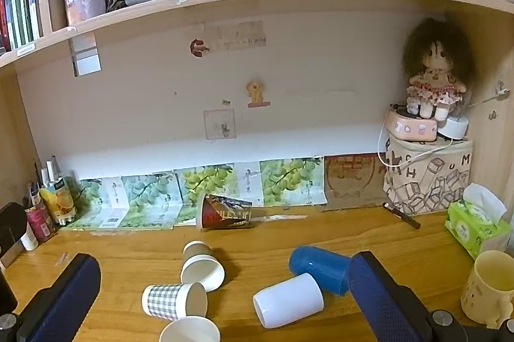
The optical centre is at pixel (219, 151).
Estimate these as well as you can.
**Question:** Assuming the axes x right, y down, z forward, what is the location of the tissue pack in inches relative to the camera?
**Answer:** (18.2, 3.9, 15.9)

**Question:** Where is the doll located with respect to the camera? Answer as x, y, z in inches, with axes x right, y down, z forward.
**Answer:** (17.1, -7.0, 19.5)

